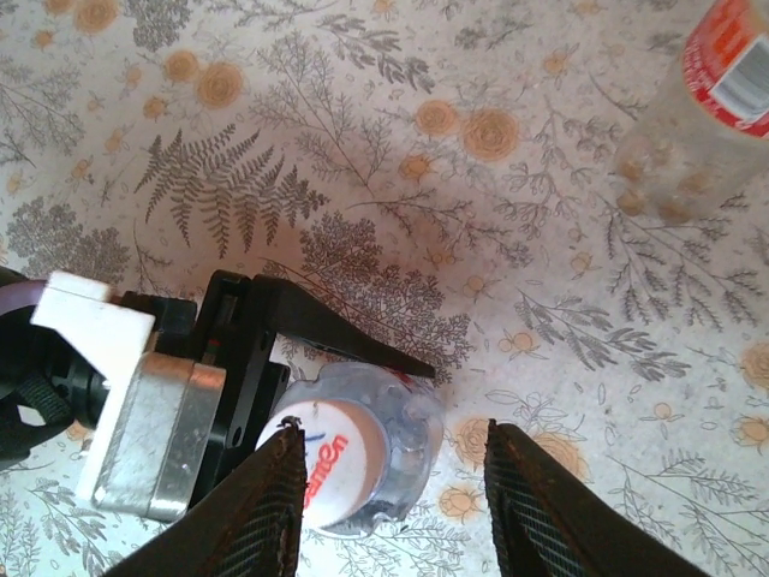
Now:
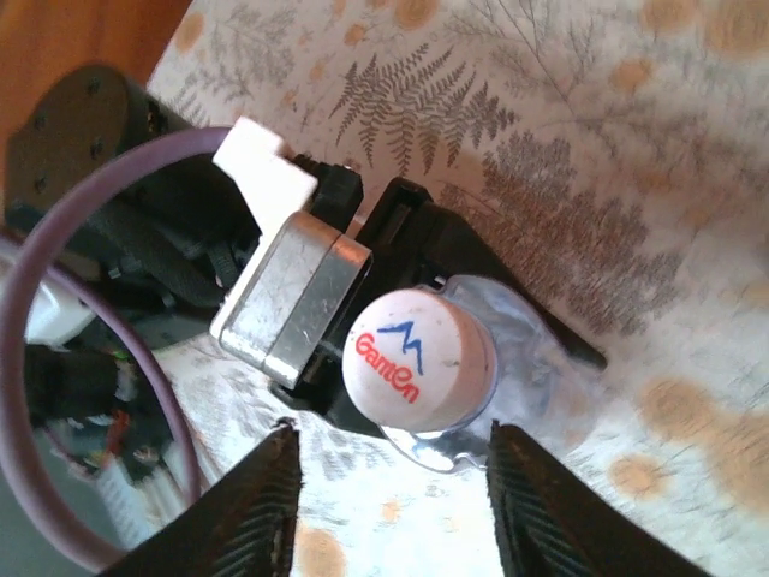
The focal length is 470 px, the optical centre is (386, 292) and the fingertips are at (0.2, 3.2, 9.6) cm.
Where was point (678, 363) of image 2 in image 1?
[478, 402]
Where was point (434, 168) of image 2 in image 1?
[254, 246]
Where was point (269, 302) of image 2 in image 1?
[141, 449]
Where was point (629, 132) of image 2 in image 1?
[419, 214]
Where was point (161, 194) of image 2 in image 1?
out of view
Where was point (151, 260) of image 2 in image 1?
out of view
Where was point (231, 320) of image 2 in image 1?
[103, 479]
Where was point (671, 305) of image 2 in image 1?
[467, 356]
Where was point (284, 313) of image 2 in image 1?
[158, 455]
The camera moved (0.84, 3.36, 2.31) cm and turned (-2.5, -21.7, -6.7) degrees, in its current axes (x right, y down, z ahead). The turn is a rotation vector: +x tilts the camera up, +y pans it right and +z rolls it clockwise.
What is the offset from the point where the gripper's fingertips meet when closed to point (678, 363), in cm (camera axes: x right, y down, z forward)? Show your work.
Same point in image 1: (478, 402)
Lens distortion: small
Corrected for the turn = (478, 402) rotated by (2.5, 21.7, 6.7) degrees = (670, 419)
Shift in y = 419 − 363 = 56 px
Pixels from centre = 419 − 292 = 127 px
Depth = (focal length × move down − pixels from centre × move ahead) ÷ shift = (470 × 3.36 − 127 × 2.31) ÷ 56 = (1579.2 − 293.37) ÷ 56 = 1285.83 ÷ 56 = 23.0 cm
Right of the camera ≈ 14.5 cm
Down from the camera ≈ 3.5 cm
Offset = (right, down, depth) − fingertips = (14.5, 3.5, 23.0) − (0.2, 3.2, 9.6) = (14.3, 0.3, 13.4) cm
Between the fingers? no
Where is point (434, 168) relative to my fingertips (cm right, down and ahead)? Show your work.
Same point in image 1: (254, 246)
Lens distortion: small
Corrected for the turn = (254, 246) rotated by (2.5, 21.7, 6.7) degrees = (442, 222)
Shift in y = 222 − 168 = 54 px
Pixels from centre = 222 − 292 = -70 px
Depth = (focal length × move down − pixels from centre × move ahead) ÷ shift = (470 × 3.36 − (-70) × 2.31) ÷ 54 = (1579.2 − (-161.7)) ÷ 54 = 1740.9 ÷ 54 = 32.2 cm
Right of the camera = (x − centre x) × depth ÷ focal length = (434 − 386) × 32.2 ÷ 470 = 3.3 cm
Down from the camera = (y − centre y) × depth ÷ focal length = (168 − 292) × 32.2 ÷ 470 = -8.5 cm
Offset = (right, down, depth) − fingertips = (3.3, -8.5, 32.2) − (0.2, 3.2, 9.6) = (3.1, -11.7, 22.6) cm
Between the fingers? no
